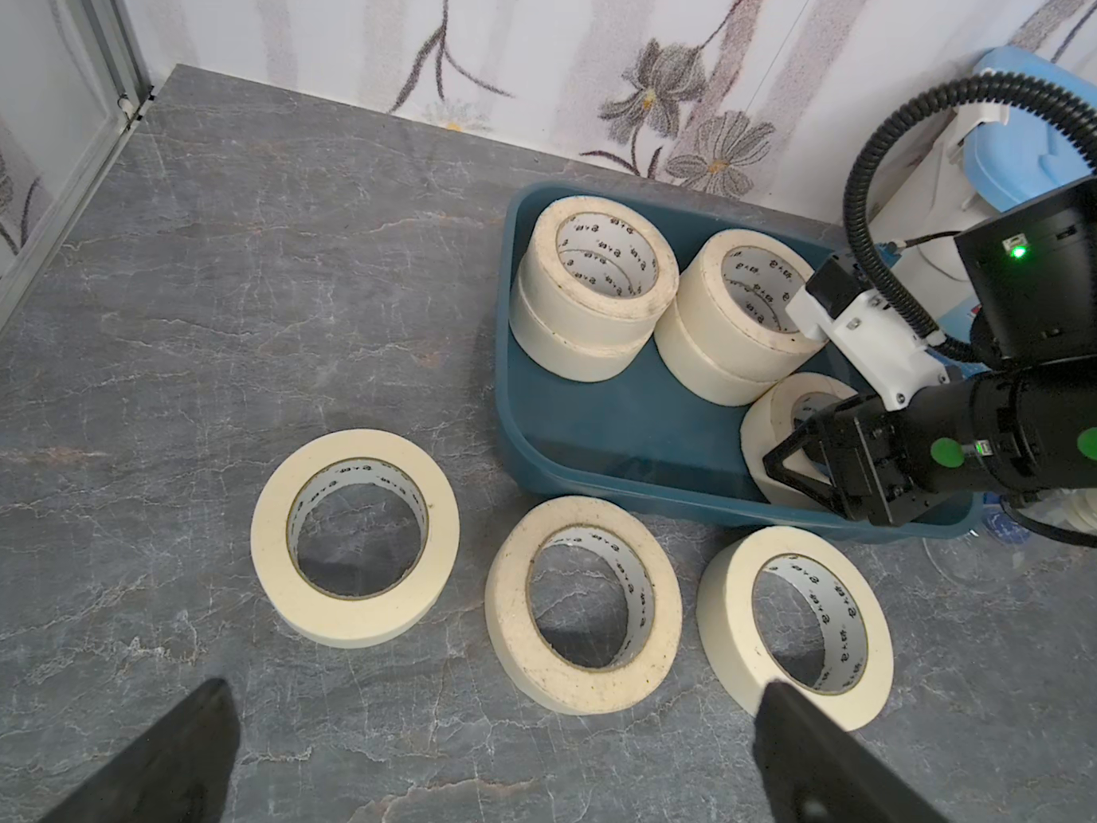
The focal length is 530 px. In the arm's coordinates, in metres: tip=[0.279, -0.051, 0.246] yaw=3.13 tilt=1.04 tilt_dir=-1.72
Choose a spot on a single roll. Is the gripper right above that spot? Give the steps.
Single roll: pixel (788, 400)
Going straight down, the gripper lands at: (394, 742)
Gap right in the image ≈ 0.278 m
Gap up in the image ≈ 0.211 m
Image right, in the arm's axes = (cos(yaw), sin(yaw)) = (cos(3.13), sin(3.13)) = (-1.000, 0.012)
Image up, in the arm's axes = (-sin(yaw), cos(yaw)) = (-0.012, -1.000)
Move = gap right × image right + gap up × image up = 0.278 × (-1.000, 0.012) + 0.211 × (-0.012, -1.000) = (-0.281, -0.208) m
New position = tip + move = (0.279, -0.051) + (-0.281, -0.208) = (-0.002, -0.259) m
Length of the move = √((-0.281)² + (-0.208)²) = 0.350 m
Lined up (within 0.02 m)? 0.350 ≥ 0.02, so no
